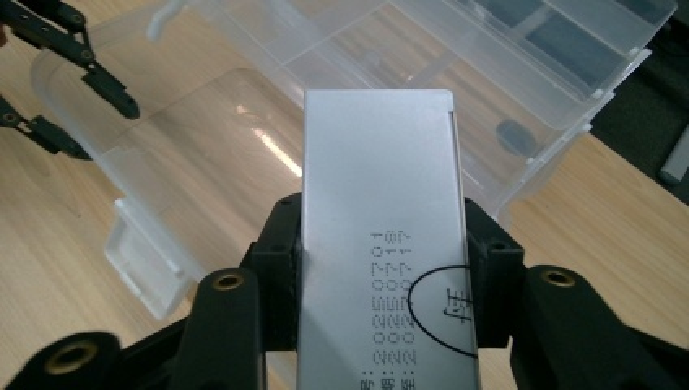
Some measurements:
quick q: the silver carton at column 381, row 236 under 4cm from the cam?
nope
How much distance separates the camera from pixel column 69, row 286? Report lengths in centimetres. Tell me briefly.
Roughly 28.1cm.
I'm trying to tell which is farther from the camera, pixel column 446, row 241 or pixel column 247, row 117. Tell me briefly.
That would be pixel column 247, row 117.
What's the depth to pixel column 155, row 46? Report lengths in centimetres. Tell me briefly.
Estimated at 39.1cm.
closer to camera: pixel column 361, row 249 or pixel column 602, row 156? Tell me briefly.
Pixel column 361, row 249, it seems.
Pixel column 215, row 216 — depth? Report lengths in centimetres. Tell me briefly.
Roughly 32.2cm.
